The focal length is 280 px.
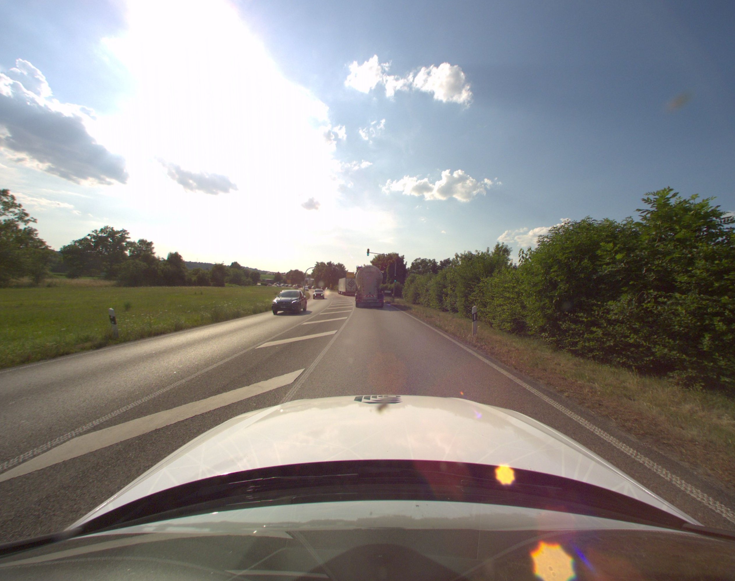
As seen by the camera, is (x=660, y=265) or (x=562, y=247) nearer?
(x=660, y=265)

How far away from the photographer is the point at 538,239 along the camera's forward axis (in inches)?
319

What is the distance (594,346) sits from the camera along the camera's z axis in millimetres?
6186

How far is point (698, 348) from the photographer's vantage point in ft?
14.2

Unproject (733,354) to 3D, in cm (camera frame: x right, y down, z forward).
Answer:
(553, 95, 416)

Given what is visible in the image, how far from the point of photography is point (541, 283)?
7.60m

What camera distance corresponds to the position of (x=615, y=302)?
533 cm

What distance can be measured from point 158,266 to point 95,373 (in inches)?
3305

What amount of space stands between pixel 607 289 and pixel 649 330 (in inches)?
59.0

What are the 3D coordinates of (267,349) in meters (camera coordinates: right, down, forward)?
(-2.57, 1.51, 7.38)

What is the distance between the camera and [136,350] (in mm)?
7462

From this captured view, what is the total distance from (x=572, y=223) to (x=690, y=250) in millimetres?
3331

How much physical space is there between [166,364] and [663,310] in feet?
31.0

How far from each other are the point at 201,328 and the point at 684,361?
45.9 feet

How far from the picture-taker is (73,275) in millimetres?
72977

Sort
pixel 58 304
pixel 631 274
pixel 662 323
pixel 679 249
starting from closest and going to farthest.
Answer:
pixel 679 249 → pixel 662 323 → pixel 631 274 → pixel 58 304

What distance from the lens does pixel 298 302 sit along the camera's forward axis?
64.1 ft

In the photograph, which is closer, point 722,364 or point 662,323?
point 722,364

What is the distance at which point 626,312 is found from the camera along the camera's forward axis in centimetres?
545

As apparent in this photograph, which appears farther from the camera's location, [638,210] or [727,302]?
[638,210]

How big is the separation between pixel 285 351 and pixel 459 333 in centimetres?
553

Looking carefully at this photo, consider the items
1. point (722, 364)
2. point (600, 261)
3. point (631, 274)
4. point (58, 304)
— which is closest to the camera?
point (722, 364)

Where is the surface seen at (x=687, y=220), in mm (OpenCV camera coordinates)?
(5457, -1167, 4687)
